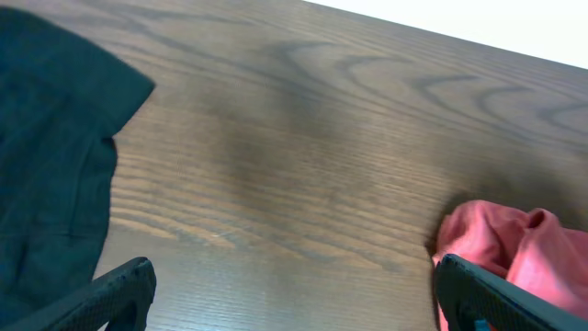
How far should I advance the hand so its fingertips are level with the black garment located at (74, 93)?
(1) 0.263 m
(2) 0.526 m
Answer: (1)
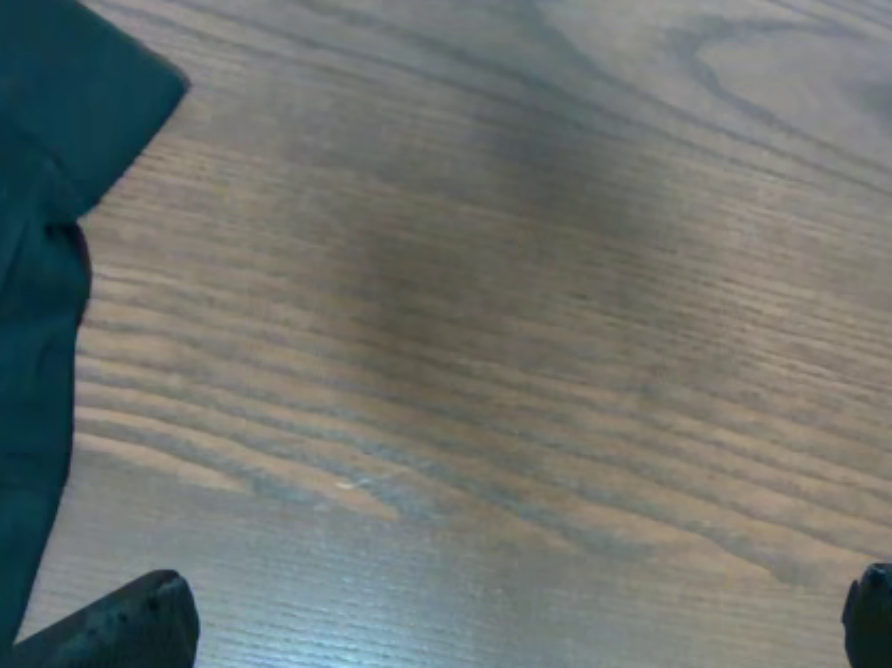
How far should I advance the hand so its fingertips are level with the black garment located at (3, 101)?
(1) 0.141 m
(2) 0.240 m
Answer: (2)
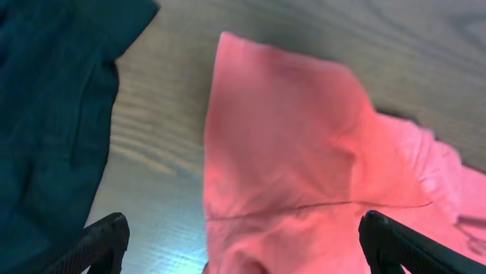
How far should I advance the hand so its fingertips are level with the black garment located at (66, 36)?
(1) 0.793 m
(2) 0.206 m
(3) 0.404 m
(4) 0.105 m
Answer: (2)
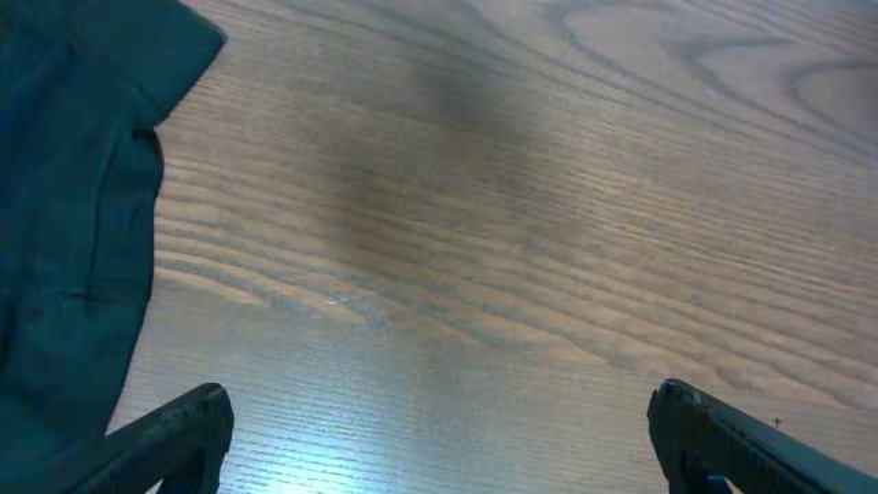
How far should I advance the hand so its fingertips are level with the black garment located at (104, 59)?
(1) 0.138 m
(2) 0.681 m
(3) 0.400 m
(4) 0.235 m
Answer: (4)
